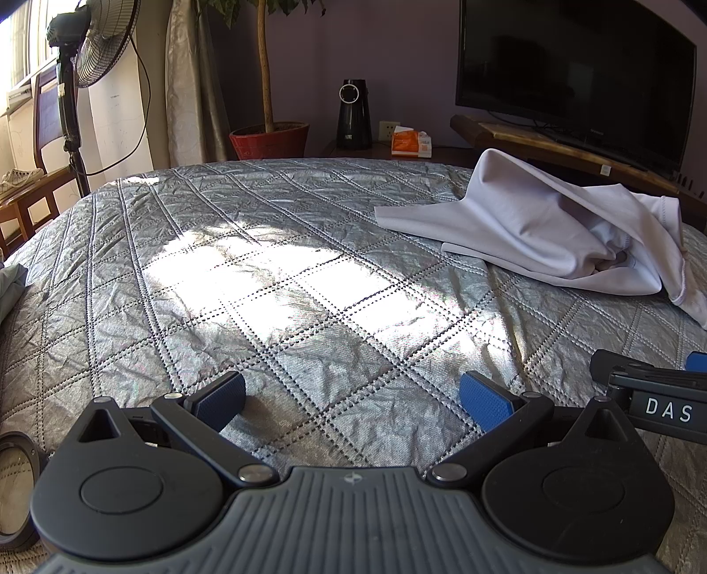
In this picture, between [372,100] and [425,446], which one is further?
[372,100]

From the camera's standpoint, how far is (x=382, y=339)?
0.573ft

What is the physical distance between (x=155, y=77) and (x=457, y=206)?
109.2 cm

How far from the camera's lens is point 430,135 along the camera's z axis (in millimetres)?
1170

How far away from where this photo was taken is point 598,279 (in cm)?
19.7

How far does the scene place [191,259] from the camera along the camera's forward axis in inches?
9.45

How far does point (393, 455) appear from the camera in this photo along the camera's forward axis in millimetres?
122

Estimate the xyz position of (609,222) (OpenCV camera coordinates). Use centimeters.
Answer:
(22.3, -6.5, 20.6)

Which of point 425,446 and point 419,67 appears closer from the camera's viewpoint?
point 425,446

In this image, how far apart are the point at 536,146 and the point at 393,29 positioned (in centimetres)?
72.7

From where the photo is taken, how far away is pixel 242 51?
0.958 m

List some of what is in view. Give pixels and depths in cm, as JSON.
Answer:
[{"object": "silver quilted bedspread", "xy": [248, 283], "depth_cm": 21.5}, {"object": "pale lilac garment", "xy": [539, 230], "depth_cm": 22.5}]

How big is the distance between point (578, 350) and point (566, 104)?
108.2 centimetres

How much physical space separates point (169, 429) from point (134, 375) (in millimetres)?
105

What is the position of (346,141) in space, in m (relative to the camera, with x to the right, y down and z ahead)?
(-0.018, -0.546, 1.029)

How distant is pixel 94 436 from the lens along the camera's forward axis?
0.064 metres

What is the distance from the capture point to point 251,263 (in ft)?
0.767

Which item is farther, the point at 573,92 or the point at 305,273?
the point at 573,92
